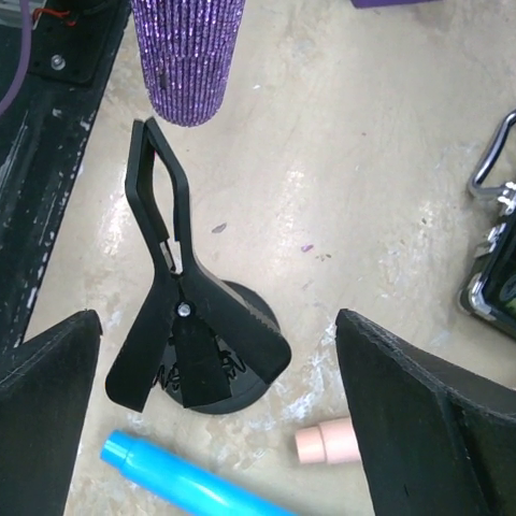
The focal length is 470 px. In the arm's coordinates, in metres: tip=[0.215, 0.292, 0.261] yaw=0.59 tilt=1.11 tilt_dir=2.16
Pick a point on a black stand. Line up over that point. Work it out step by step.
Black stand: pixel (206, 348)
Where the gripper would land: (214, 346)
Gap right in the picture ≈ -0.001 m
Gap up in the picture ≈ -0.004 m
Picture right, in the arm's axes = (cos(yaw), sin(yaw)) = (cos(0.59), sin(0.59)) = (0.831, 0.556)
Picture up, in the arm's axes = (-sin(yaw), cos(yaw)) = (-0.556, 0.831)
Move = gap right × picture right + gap up × picture up = -0.001 × (0.831, 0.556) + (-0.004) × (-0.556, 0.831) = (0.001, -0.004) m
Goal = tip + move = (0.215, 0.292) + (0.001, -0.004) = (0.216, 0.288) m
Distance to move = √(0.001² + (-0.004)²) = 0.004 m
Lined up before the move (within 0.02 m)? 0.004 < 0.02, so yes
